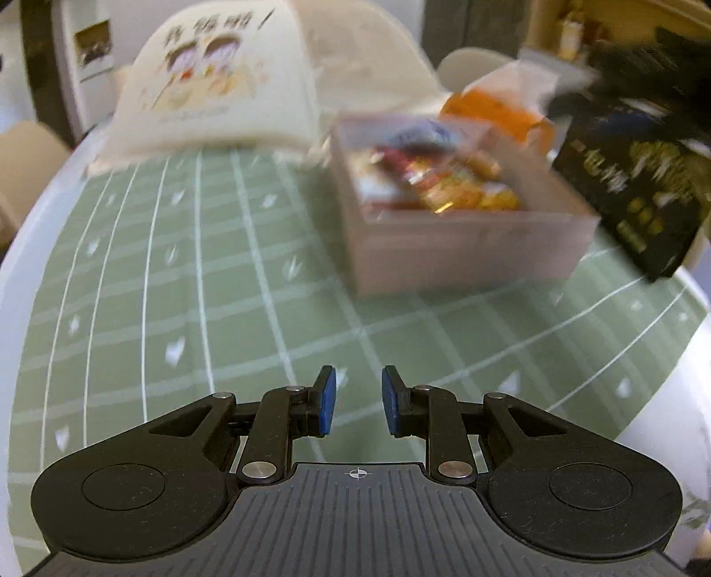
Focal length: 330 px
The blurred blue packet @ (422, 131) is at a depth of 34.1cm.
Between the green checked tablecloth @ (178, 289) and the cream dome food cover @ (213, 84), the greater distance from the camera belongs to the cream dome food cover.
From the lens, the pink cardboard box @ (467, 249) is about 21.4cm away.
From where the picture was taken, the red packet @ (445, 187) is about 27.4cm away.
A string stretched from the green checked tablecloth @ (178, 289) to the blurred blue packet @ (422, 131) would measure 30.0cm.
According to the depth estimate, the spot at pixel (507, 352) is 20.9cm from the camera.
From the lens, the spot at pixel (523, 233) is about 21.2cm away.
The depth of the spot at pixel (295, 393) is 9.6cm.
